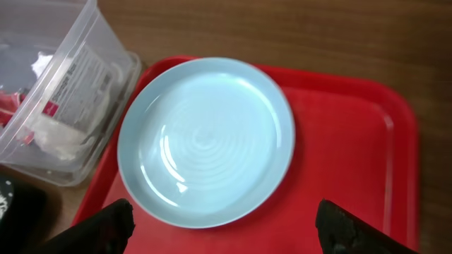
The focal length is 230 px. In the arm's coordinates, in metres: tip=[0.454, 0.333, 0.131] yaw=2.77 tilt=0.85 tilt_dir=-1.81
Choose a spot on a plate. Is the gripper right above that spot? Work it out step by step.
Plate: pixel (207, 133)
Where the gripper would land: (245, 219)
Gap right in the image ~ -0.038 m
Gap up in the image ~ 0.090 m
Image right, in the arm's axes = (cos(yaw), sin(yaw)) = (cos(2.77), sin(2.77)) = (-0.932, 0.363)
Image up, in the arm's axes = (-sin(yaw), cos(yaw)) = (-0.363, -0.932)
Move = gap right * image right + gap up * image up = -0.038 * (-0.932, 0.363) + 0.090 * (-0.363, -0.932) = (0.003, -0.098) m
Goal = tip + move = (0.454, 0.333) + (0.003, -0.098) = (0.457, 0.235) m
Length of the move = sqrt(0.003**2 + (-0.098)**2) = 0.098 m
Lined up (within 0.02 m)? 0.098 >= 0.02, so no
